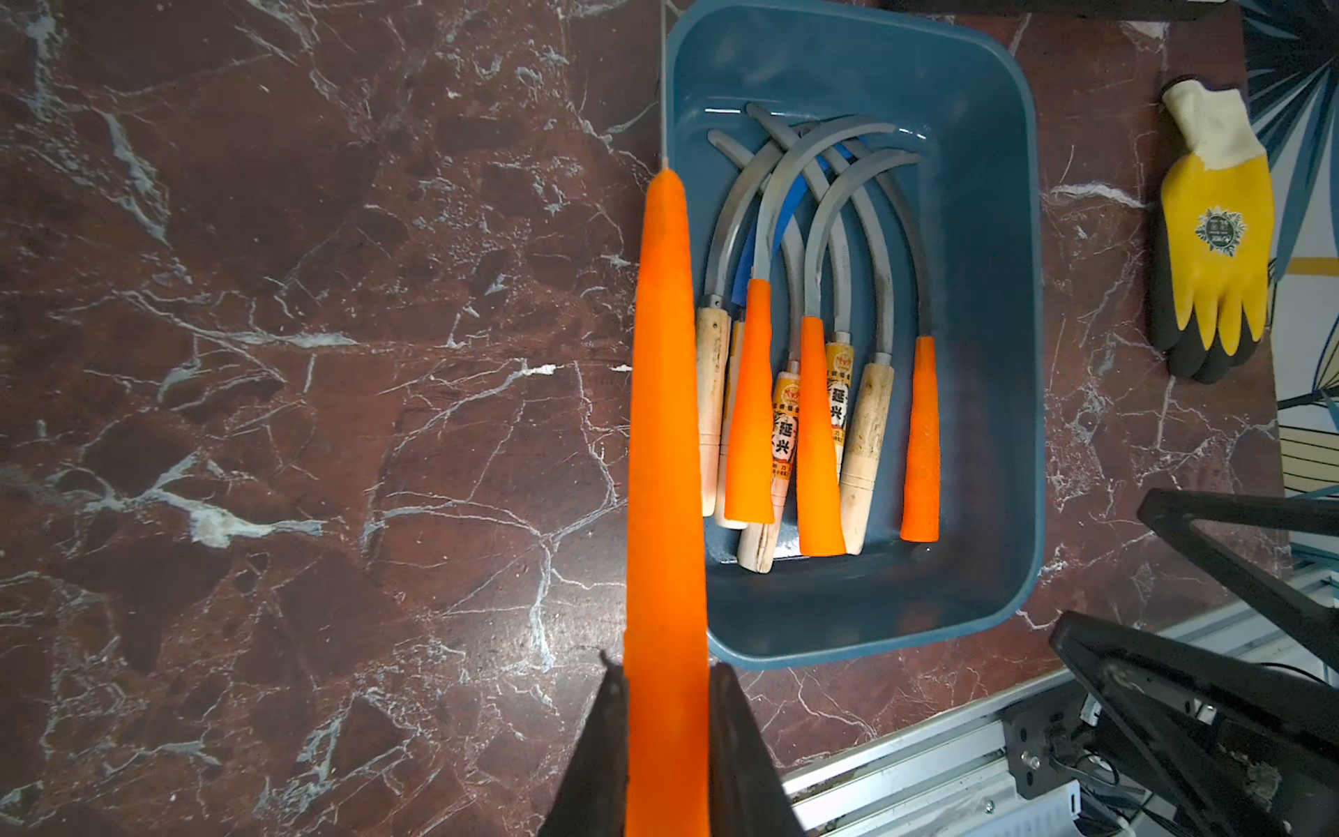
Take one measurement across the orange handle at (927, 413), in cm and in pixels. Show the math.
Real size ≈ 14.6 cm
Edges: (919, 542), (932, 337)
Size in pixels = √((932 − 919)² + (542 − 337)²) = 205 px
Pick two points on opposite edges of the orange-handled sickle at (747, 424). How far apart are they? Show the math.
Real size ≈ 12.7 cm
Edges: (746, 307), (749, 522)
Size in pixels = √((749 − 746)² + (522 − 307)²) = 215 px
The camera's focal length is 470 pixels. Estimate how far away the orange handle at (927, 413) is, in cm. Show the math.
Distance from the camera = focal length × real size / size in pixels = 470 × 14.6 / 205 = 33.5 cm
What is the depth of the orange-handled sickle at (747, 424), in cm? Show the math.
Distance from the camera = focal length × real size / size in pixels = 470 × 12.7 / 215 = 27.8 cm
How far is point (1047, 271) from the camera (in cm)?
40.0
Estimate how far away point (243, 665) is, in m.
0.269
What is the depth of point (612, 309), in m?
0.315
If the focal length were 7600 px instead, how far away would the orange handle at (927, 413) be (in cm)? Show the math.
Distance from the camera = focal length × real size / size in pixels = 7600 × 14.6 / 205 = 541.3 cm
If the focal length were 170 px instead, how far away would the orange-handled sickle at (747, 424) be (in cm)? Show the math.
Distance from the camera = focal length × real size / size in pixels = 170 × 12.7 / 215 = 10.0 cm
